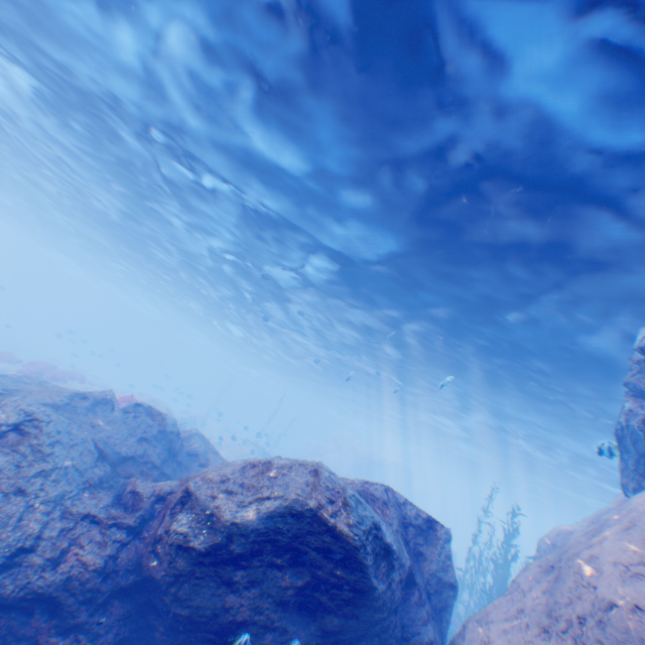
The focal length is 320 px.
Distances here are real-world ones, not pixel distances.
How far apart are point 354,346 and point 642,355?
1630cm

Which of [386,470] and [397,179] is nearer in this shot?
[397,179]

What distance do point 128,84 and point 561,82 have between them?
12186mm

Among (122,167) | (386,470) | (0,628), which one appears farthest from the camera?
(386,470)

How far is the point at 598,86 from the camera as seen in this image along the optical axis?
5375 millimetres

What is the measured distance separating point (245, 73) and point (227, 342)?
142ft

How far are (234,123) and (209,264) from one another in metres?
13.5

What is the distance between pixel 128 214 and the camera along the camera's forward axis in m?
21.0

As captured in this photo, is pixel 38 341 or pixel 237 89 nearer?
pixel 237 89

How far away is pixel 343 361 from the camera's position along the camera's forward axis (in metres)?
27.5

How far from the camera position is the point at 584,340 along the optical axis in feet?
35.9

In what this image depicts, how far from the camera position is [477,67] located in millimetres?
5910

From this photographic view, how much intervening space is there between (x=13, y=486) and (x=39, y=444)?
0.86m

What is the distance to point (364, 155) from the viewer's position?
28.5 ft

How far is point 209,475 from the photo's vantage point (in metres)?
6.62

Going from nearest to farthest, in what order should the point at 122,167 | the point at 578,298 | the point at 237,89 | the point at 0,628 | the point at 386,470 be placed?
the point at 0,628
the point at 237,89
the point at 578,298
the point at 122,167
the point at 386,470

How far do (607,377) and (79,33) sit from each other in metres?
21.1

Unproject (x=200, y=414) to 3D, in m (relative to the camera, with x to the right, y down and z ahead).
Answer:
(-16.05, 12.09, 42.28)

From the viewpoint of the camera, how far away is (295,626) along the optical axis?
5.60 metres

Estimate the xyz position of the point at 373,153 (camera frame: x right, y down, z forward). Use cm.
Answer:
(134, -445, 851)

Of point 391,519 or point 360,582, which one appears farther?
point 391,519

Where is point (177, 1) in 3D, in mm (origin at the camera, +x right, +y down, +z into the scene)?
(-3341, -7414, 7449)

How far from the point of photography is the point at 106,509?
641 cm
